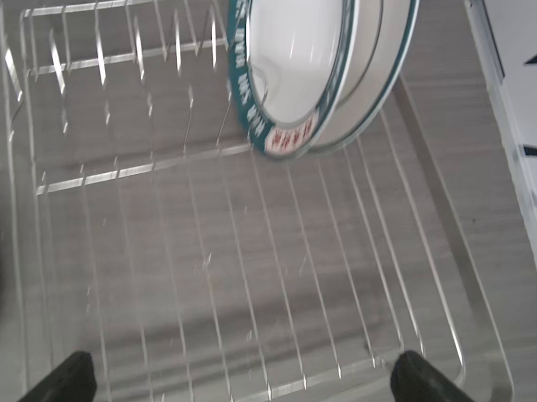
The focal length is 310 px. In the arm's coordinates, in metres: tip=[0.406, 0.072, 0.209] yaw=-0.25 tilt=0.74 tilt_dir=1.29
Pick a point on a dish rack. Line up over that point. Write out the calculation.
Dish rack: at (243, 280)
Spot straight below the gripper: (237, 309)
Error right in the image ≈ 0.004 m
Error up in the image ≈ 0.024 m
Image right, in the arm's axes = (cos(yaw), sin(yaw)) = (cos(-0.25), sin(-0.25)) = (0.969, -0.247)
Image up, in the arm's axes = (-sin(yaw), cos(yaw)) = (0.247, 0.969)
Move = error right × image right + error up × image up = 0.004 × (0.969, -0.247) + 0.024 × (0.247, 0.969) = (0.010, 0.022) m
New position = tip + move = (0.406, 0.072) + (0.010, 0.022) = (0.416, 0.094) m
Distance to move = √(0.010² + 0.022²) = 0.024 m
Already lined up (within 0.02 m)? 0.024 ≥ 0.02, so no
